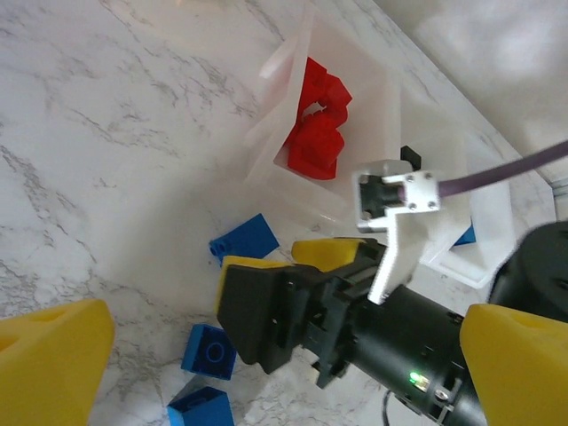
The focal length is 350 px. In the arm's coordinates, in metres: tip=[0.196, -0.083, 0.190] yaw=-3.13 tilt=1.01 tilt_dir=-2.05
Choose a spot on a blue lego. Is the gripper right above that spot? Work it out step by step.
Blue lego: at (251, 240)
Going straight down, the gripper lands at: (128, 323)
Offset right in the image: about 0.076 m
Offset up in the image: about 0.064 m
Image right, in the arm's axes = (cos(yaw), sin(yaw)) = (cos(-3.13), sin(-3.13)) = (-1.000, -0.012)
Image up, in the arm's axes = (-sin(yaw), cos(yaw)) = (0.012, -1.000)
Move = offset right * image right + offset up * image up = 0.076 * (-1.000, -0.012) + 0.064 * (0.012, -1.000) = (-0.075, -0.065) m
Target = tip + move = (0.196, -0.083) + (-0.075, -0.065) = (0.121, -0.148) m
Length of the move = sqrt((-0.075)^2 + (-0.065)^2) = 0.099 m
Lined up (within 0.02 m)? 0.099 >= 0.02, so no
